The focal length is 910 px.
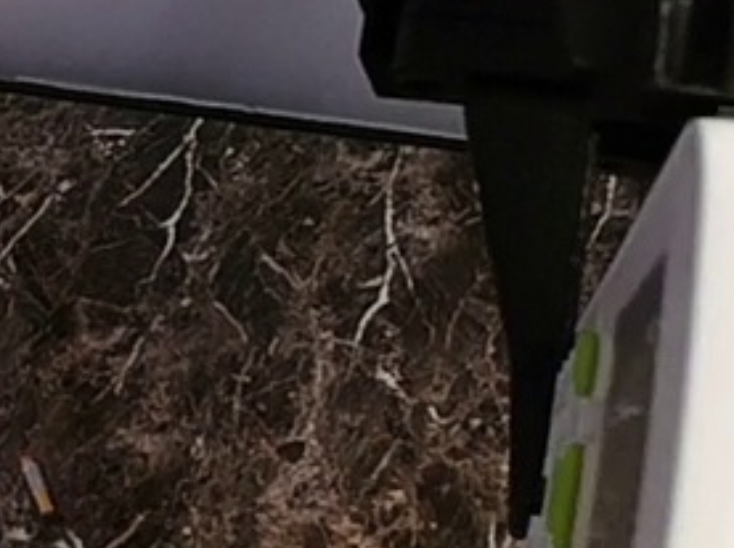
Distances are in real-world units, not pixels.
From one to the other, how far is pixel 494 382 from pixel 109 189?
33.7 cm

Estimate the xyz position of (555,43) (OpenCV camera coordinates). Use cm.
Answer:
(2.9, -3.5, 13.3)

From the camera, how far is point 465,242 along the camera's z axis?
2.116 ft

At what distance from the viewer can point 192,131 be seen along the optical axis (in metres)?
0.739

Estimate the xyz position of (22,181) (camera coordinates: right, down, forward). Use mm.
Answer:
(-280, -70, 701)

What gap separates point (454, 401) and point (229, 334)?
0.502ft

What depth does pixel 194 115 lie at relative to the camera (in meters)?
0.754

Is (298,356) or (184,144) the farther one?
(184,144)

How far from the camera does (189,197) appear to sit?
0.685 meters

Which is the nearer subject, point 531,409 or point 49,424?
point 531,409

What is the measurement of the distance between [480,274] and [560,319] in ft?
1.587

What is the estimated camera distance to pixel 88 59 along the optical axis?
33.21 inches

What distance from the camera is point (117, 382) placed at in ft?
1.863

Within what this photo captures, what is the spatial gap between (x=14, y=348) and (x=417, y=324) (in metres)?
0.271

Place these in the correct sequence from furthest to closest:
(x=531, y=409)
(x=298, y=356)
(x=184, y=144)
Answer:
(x=184, y=144)
(x=298, y=356)
(x=531, y=409)

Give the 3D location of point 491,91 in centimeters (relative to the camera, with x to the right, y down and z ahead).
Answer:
(1.9, -2.8, 13.7)

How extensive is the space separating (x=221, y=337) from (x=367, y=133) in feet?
0.754

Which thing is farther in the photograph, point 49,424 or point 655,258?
point 49,424

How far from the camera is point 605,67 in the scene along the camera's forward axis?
71mm

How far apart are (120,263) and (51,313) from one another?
0.064 meters

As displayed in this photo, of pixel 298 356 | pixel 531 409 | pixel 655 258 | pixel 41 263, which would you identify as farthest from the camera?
pixel 41 263

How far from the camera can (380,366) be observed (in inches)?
22.57

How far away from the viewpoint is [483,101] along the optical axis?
13.7 centimetres
